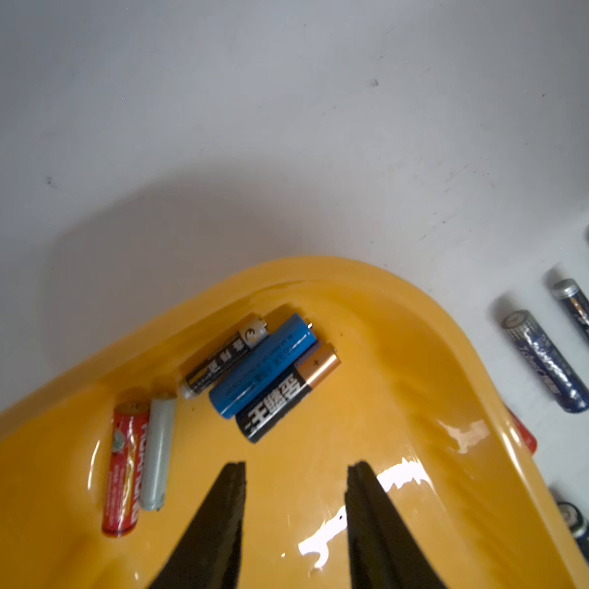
Prompt: Can you confirm the red battery at (x=131, y=415) lies to the right of the end effector? Return a boolean.
Response: False

Prompt: How much space is there between your fingertips and the pale grey battery at (x=160, y=430)? Roughly is fine. Tell me briefly.
Response: About 7 cm from the pale grey battery at (x=160, y=430).

Prompt: In the direction the gripper is pointing, how far off is the red battery at (x=131, y=415)? Roughly is fine. Tell me briefly.
Response: 4 cm or so.

Prompt: displacement to the blue battery at (x=284, y=346), fingertip origin, gripper axes
Roughly is fine. Tell me briefly.
Response: Should be 1 cm left, 1 cm up and 5 cm forward.

